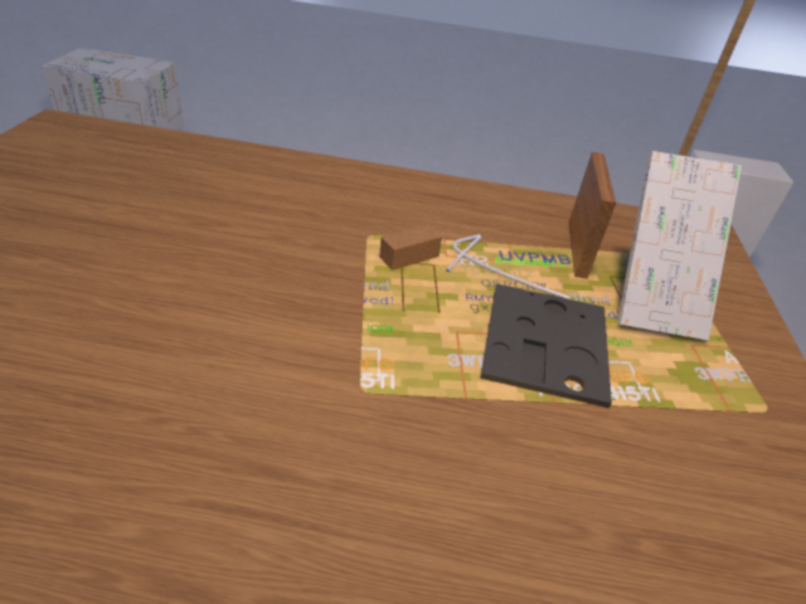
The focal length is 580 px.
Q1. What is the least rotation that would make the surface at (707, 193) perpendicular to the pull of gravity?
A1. 51 deg

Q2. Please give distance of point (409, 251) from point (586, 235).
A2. 27 centimetres

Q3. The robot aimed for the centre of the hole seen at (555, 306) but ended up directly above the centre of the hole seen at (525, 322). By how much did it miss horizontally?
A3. 6 centimetres

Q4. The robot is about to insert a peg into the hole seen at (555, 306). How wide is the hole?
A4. 3 centimetres

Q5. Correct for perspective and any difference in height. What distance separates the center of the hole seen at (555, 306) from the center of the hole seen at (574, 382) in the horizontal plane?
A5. 15 centimetres

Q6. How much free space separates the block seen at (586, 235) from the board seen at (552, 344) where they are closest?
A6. 8 centimetres

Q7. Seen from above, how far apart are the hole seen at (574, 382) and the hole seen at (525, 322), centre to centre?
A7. 12 centimetres

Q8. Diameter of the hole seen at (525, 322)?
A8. 3 centimetres

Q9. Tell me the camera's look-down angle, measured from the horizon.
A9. 39 deg

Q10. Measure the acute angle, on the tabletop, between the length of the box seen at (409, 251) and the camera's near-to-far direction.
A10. 53 deg

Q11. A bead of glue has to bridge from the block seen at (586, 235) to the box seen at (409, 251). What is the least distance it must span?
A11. 22 centimetres

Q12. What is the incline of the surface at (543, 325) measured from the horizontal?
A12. 0 deg

